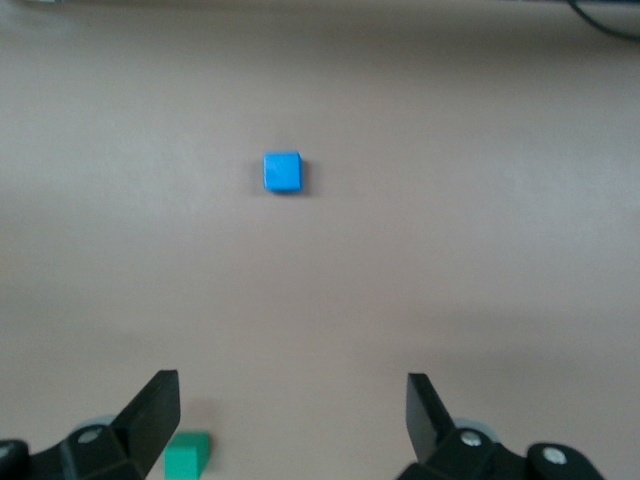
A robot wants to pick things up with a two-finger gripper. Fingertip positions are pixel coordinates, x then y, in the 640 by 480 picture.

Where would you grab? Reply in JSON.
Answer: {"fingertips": [[261, 174], [309, 173]]}

